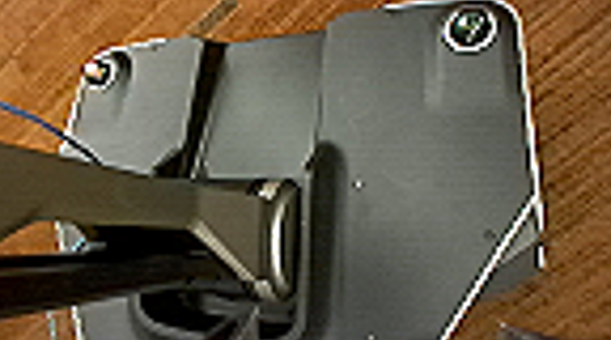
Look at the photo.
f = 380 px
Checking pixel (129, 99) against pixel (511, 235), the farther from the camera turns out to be pixel (129, 99).
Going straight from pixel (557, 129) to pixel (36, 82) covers 46.2 inches.
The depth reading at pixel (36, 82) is 39.4 inches.
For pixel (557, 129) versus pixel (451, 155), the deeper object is pixel (557, 129).
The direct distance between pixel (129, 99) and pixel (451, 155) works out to 18.4 inches.
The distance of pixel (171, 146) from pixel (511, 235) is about 16.8 inches.
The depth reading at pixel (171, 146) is 20.9 inches.
